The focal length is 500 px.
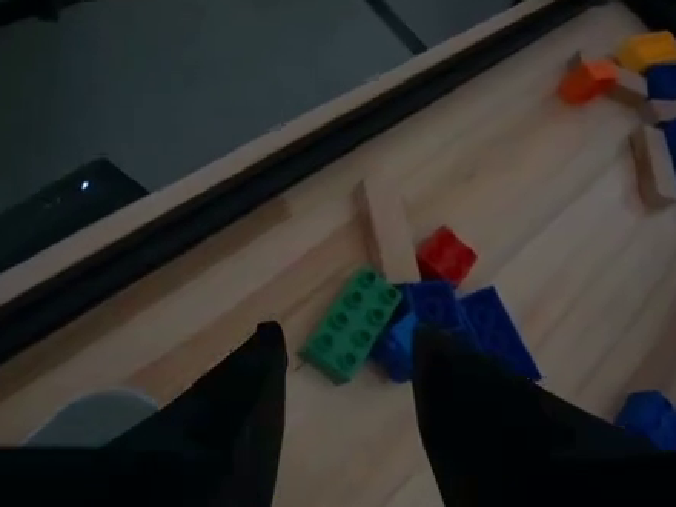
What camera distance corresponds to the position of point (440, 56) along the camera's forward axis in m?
0.41

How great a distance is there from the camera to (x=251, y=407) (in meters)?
0.07

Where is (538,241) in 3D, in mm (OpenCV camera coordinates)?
(150, -8, 383)

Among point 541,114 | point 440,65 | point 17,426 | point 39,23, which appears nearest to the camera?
point 17,426

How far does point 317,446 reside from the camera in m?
0.27

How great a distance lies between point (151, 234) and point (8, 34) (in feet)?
4.37

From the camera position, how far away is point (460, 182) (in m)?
0.38

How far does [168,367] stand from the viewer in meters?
0.26

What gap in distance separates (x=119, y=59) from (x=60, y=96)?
192 millimetres

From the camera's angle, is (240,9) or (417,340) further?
(240,9)

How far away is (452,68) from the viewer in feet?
1.34

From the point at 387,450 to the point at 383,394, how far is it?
0.03m

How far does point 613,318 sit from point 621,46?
30.0cm

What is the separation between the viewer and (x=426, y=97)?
1.274 ft

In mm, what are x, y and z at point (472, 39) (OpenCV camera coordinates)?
(114, -182, 433)

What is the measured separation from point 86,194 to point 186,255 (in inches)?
16.68

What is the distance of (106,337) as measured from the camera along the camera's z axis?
0.25m

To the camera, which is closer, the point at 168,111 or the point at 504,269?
the point at 504,269

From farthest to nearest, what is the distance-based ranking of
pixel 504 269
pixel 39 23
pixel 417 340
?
pixel 39 23
pixel 504 269
pixel 417 340

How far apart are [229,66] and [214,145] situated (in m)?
0.28

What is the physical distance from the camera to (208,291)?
11.08 inches

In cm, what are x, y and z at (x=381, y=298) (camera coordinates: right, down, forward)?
(2.5, 2.7, 29.3)

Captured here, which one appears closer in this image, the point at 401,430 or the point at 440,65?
the point at 401,430
